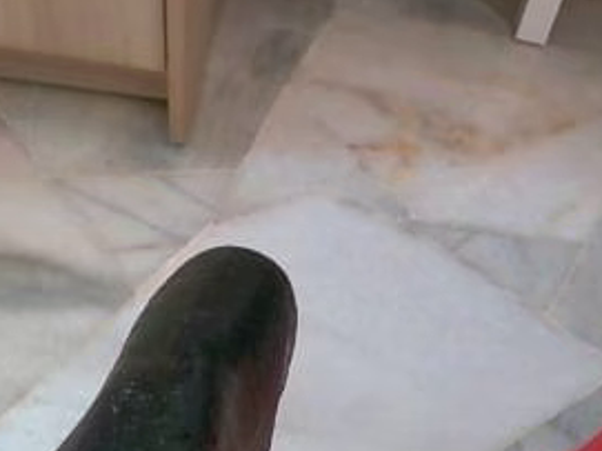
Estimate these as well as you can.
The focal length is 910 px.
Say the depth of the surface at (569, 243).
About 893 mm.
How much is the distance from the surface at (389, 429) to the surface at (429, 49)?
About 499 mm.
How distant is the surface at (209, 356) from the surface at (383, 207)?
About 821 mm.
